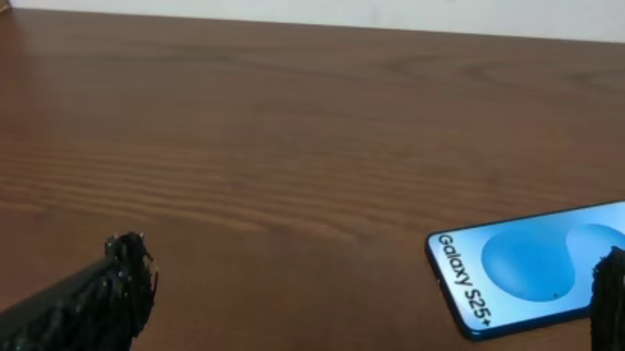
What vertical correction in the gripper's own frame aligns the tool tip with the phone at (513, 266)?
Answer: Move 0.142 m down.
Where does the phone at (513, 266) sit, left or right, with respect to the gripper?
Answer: I'm going with right.
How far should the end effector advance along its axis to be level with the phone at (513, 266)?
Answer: That'd be 0.152 m.
